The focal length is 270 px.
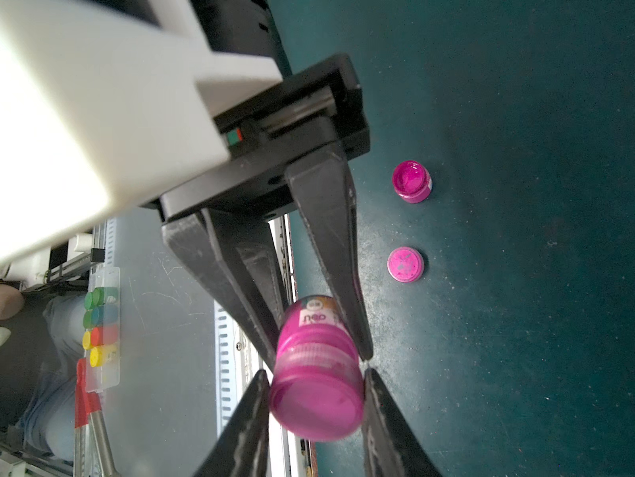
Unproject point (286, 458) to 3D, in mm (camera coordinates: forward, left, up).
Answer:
(309, 36, -234)

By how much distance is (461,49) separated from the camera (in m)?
0.27

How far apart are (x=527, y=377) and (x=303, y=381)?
22.3cm

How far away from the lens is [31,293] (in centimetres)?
72.7

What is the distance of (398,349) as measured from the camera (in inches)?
10.46

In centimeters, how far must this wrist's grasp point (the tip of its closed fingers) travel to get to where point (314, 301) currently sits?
2.9

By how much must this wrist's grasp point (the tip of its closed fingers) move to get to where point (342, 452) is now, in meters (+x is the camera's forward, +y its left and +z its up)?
(0.183, -0.027, -0.155)

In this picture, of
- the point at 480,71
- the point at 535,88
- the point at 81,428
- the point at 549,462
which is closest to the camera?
the point at 549,462

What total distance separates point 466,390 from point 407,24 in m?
0.36

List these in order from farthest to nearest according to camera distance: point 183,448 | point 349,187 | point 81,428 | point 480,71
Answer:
point 81,428
point 183,448
point 480,71
point 349,187

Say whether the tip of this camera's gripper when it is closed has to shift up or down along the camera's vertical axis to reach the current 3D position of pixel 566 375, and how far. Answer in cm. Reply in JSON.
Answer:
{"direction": "down", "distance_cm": 4.6}

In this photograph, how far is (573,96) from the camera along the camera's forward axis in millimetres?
225

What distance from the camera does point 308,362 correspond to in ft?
0.28

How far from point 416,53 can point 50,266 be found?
1.01m

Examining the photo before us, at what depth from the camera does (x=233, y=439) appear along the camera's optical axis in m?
0.07

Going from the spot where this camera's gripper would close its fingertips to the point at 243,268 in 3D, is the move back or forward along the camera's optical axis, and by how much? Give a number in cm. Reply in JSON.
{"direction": "forward", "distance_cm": 1.9}

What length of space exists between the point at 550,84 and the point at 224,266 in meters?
0.30

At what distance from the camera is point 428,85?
0.940ft

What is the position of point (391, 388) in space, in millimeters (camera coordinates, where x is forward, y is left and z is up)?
(264, -72, -135)

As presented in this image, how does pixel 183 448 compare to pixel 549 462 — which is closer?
pixel 549 462

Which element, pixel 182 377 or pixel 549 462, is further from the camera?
pixel 182 377

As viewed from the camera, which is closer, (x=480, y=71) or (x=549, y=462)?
(x=549, y=462)

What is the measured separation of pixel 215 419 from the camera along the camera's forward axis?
0.37m

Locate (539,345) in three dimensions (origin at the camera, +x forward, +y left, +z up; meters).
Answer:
(0.215, -0.173, -0.078)

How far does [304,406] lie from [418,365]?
0.20m

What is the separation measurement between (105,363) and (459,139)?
683mm

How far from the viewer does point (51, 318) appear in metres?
0.70
